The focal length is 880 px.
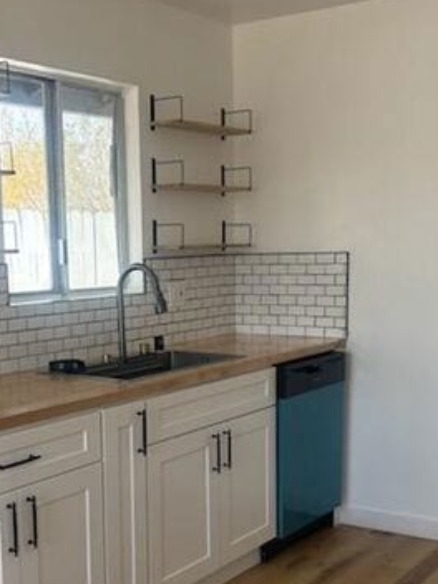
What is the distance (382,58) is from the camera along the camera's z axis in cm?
409

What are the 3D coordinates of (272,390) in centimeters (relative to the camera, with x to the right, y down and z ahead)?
(23, 42, 373)

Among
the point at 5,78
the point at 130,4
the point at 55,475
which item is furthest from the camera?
the point at 130,4

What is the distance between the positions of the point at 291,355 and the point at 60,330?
3.31 feet

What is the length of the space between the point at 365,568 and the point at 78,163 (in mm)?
2099

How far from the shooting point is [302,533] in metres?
4.06

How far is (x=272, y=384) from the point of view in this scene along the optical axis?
3732 millimetres

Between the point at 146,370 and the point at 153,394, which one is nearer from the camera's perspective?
the point at 153,394

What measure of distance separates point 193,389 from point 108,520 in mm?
624

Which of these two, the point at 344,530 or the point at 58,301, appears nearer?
the point at 58,301

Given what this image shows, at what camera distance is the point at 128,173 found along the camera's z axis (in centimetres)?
393

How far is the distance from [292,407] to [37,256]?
50.1 inches

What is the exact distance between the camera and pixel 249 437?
3.58 meters

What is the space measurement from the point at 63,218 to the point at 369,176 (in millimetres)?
1445

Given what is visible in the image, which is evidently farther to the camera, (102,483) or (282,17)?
(282,17)

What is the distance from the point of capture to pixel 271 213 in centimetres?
445

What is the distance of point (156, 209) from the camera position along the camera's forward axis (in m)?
4.02

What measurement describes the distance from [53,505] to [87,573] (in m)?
0.30

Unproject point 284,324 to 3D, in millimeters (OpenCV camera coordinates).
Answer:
(327, 166, 4443)

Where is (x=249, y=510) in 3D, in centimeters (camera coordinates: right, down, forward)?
(13, 90, 359)

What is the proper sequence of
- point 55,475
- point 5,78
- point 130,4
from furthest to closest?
point 130,4, point 5,78, point 55,475

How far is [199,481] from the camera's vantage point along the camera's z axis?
329cm

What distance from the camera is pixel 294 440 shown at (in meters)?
3.85
